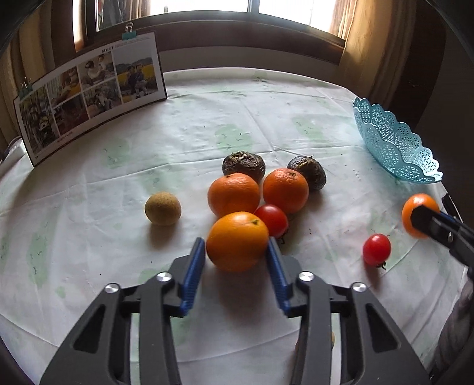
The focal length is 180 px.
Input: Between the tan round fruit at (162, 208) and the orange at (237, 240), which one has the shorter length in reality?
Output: The tan round fruit
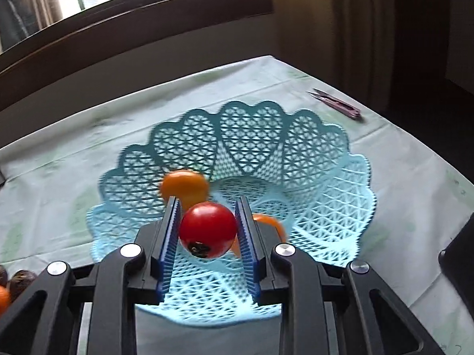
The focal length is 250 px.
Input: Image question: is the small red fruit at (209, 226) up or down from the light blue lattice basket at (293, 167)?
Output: Down
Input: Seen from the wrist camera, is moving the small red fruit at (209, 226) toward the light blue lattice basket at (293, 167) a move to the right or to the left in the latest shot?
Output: Right
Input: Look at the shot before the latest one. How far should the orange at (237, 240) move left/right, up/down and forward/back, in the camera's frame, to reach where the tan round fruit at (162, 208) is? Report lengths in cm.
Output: Left 5.5 centimetres / up 1.6 centimetres / forward 2.5 centimetres
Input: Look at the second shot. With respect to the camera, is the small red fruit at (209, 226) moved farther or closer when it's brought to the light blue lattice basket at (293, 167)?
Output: Farther
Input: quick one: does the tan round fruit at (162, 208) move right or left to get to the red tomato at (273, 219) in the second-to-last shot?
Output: Right
